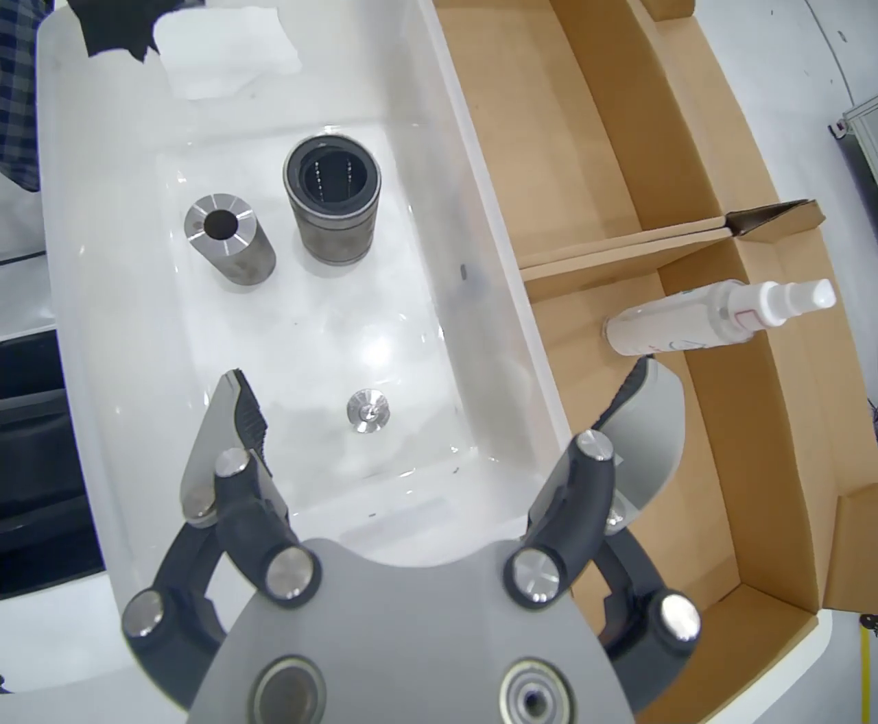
Of the steel sleeve and the small disc, the lower depth value goes to the steel sleeve.
The direct distance between the small disc at column 368, row 411 and the white bottle at column 714, row 319 works out to 23 cm.
Width-wise, the small disc comes in at 3 cm.
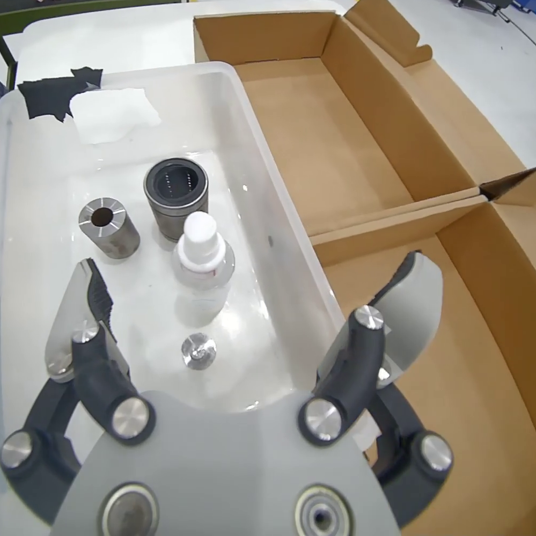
Width-wise, the bore comes in at 4 cm.
